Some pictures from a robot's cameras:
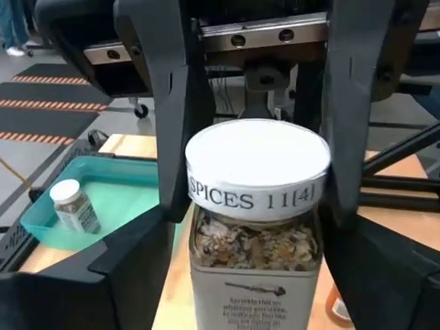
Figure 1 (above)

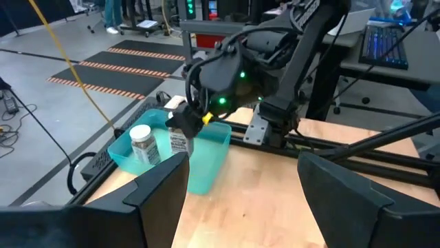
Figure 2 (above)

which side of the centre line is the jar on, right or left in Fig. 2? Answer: Left.
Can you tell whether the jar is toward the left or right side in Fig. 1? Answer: Left.
